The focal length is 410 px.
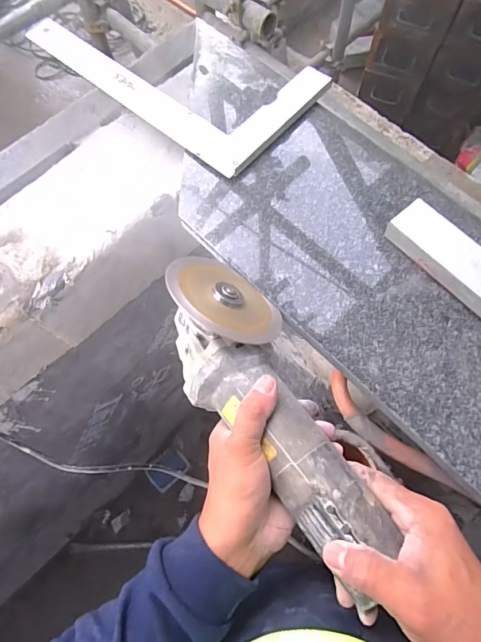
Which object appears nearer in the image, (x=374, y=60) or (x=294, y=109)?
(x=294, y=109)

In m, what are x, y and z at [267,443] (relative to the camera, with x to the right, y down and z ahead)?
(0.020, 0.090, 0.304)

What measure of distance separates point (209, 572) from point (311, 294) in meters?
0.239

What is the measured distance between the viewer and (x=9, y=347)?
1.441ft

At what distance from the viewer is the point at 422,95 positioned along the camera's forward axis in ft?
5.122

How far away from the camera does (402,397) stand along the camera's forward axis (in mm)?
349

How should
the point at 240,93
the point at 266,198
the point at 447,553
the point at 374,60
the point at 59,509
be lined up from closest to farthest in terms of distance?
the point at 447,553 → the point at 266,198 → the point at 240,93 → the point at 59,509 → the point at 374,60

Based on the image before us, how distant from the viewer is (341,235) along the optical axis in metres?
0.406

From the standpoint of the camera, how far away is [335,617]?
302mm

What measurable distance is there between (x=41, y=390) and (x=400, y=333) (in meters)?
0.455

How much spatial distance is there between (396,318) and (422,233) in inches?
3.17

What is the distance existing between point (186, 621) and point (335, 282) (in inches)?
11.48

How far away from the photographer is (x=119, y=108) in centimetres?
50.1

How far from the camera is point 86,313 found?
50.1cm

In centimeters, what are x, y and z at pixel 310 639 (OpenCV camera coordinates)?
(4.8, 21.9, 28.4)

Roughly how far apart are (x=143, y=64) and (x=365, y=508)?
1.754 ft

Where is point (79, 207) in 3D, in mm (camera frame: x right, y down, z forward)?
(-177, -124, 455)

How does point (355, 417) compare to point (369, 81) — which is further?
point (369, 81)

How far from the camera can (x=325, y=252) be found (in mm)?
400

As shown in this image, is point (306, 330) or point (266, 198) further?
point (266, 198)

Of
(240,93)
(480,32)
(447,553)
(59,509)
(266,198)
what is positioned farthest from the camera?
(480,32)

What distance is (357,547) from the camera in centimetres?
25.8

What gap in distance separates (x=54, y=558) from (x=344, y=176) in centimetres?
133.1
